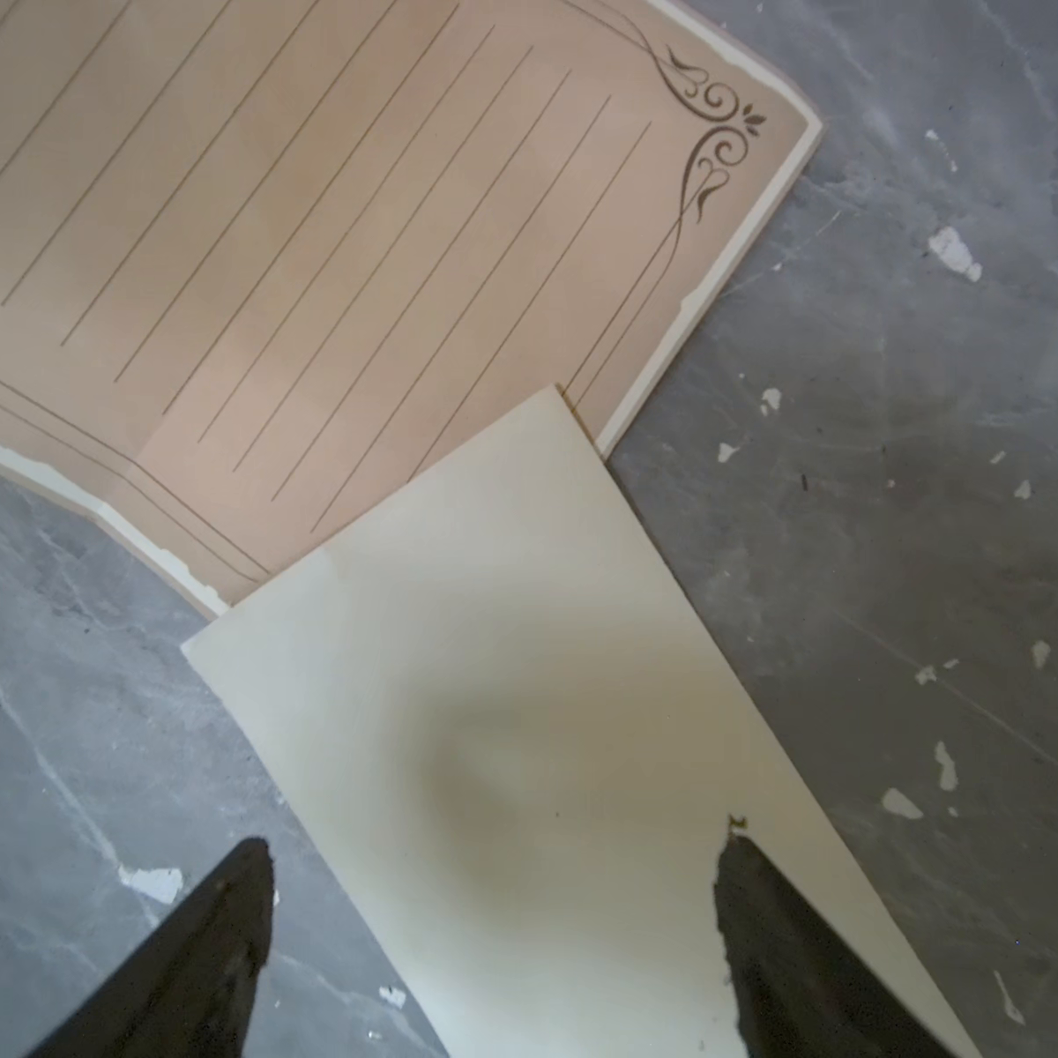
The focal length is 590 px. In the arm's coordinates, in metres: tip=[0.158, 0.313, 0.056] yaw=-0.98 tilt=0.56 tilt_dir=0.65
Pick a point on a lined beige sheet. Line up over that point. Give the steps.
Lined beige sheet: pixel (220, 244)
Where the gripper would land: (493, 777)
Offset right in the picture ~ -0.071 m
Offset up in the picture ~ 0.124 m
Picture right, in the arm's axes = (cos(yaw), sin(yaw)) = (cos(-0.98), sin(-0.98)) = (0.557, -0.830)
Picture up, in the arm's axes = (-sin(yaw), cos(yaw)) = (0.830, 0.557)
Move = offset right * picture right + offset up * picture up = -0.071 * (0.557, -0.830) + 0.124 * (0.830, 0.557) = (0.063, 0.128) m
Goal = tip + move = (0.158, 0.313) + (0.063, 0.128) = (0.221, 0.441) m
Length of the move = sqrt(0.063**2 + 0.128**2) = 0.143 m
Already lined up (within 0.02 m)? 0.143 >= 0.02, so no
